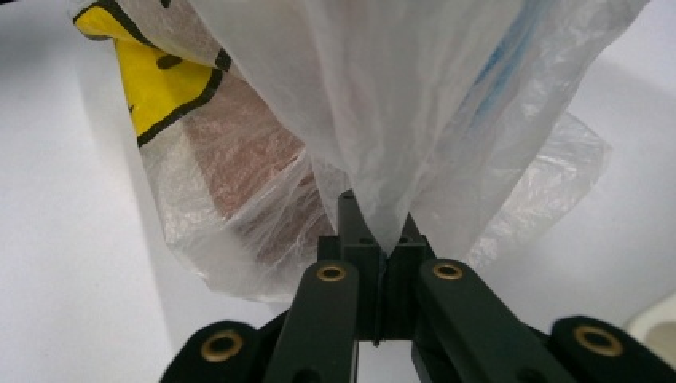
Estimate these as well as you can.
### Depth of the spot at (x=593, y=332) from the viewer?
56 millimetres

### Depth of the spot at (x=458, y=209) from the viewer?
167 millimetres

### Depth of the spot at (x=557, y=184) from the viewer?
177 millimetres

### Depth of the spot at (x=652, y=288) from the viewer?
148 millimetres

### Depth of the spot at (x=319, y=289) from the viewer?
66 millimetres

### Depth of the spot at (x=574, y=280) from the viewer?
152 millimetres

